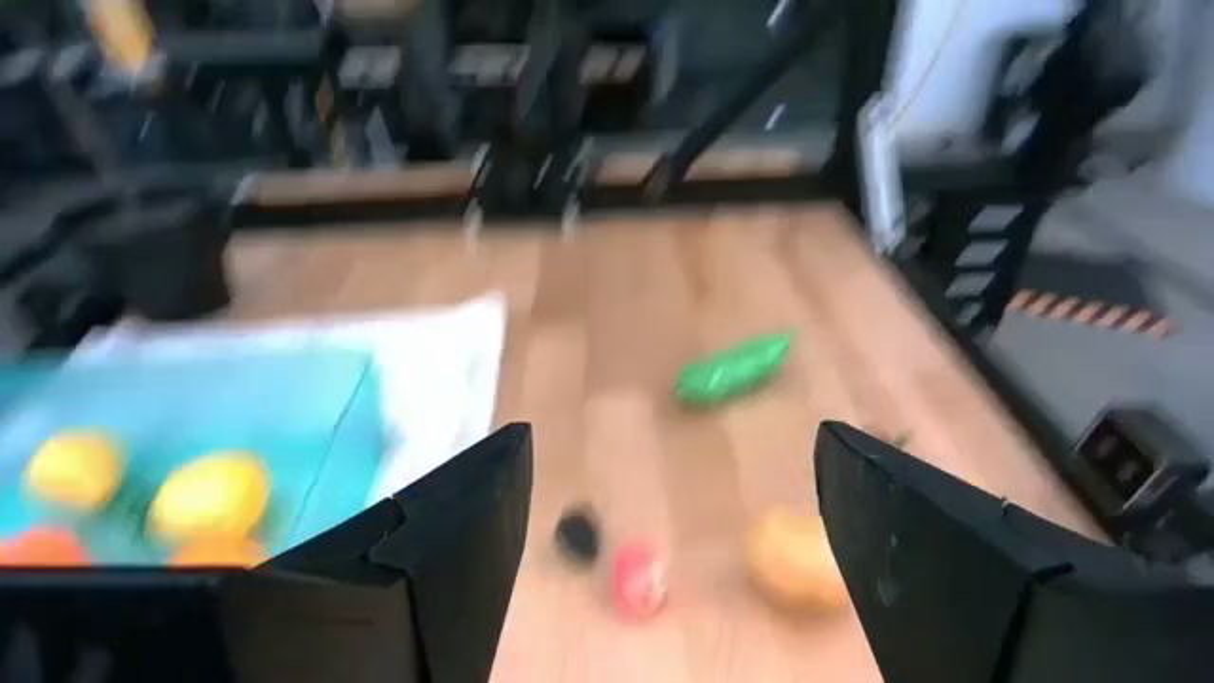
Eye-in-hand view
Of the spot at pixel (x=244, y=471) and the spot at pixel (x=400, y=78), the spot at pixel (x=400, y=78) is higher.
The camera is 28.7 cm above the table.
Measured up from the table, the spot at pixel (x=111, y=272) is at 5.5 cm.
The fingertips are 20.6 cm off the table.
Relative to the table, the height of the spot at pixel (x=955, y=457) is 0.0 cm.
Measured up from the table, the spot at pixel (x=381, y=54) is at 22.0 cm.
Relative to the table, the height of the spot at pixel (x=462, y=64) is 21.1 cm.
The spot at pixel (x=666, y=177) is 4.0 cm above the table.
